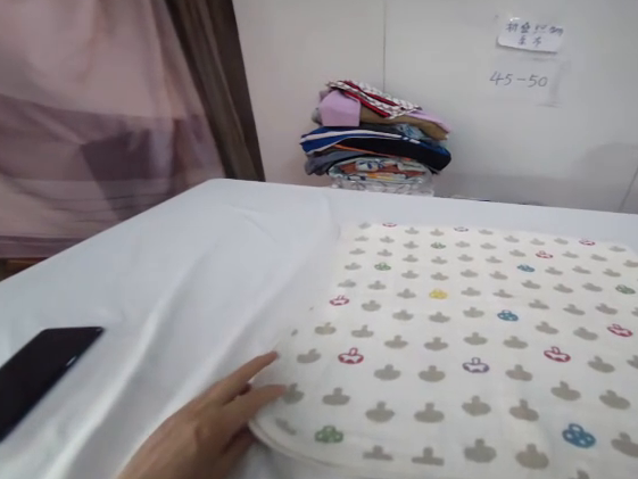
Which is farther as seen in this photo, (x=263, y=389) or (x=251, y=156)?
(x=251, y=156)

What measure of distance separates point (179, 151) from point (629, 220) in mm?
1742

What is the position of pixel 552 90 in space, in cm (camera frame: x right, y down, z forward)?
(78.6, -66.8, 97.4)

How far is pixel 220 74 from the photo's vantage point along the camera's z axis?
61.86 inches

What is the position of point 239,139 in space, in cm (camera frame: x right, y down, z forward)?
(-38.8, -66.2, 182.9)

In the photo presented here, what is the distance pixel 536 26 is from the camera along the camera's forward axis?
85.8 centimetres

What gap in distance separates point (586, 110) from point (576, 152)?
20.7cm

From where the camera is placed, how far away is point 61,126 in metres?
1.30

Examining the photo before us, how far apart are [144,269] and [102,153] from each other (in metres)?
0.93

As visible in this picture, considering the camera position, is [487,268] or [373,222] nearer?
[487,268]

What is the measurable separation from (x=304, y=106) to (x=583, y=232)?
106.7 centimetres

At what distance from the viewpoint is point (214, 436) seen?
36.6cm

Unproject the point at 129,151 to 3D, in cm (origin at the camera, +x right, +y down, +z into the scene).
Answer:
(-67.8, -44.3, 146.8)

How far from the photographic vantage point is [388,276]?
0.58 metres

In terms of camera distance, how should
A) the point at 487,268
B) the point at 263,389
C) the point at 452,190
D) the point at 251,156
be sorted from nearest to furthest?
the point at 263,389, the point at 487,268, the point at 452,190, the point at 251,156

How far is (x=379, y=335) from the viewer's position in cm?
48.3

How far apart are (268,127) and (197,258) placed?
924 mm

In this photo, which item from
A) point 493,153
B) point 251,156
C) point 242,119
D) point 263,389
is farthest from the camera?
point 251,156

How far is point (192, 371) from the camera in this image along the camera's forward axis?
49.4 cm

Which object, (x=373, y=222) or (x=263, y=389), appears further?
(x=373, y=222)

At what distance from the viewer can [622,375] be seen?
1.236 ft

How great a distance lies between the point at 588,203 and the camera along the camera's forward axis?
123.5cm

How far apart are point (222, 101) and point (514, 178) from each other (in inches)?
54.02
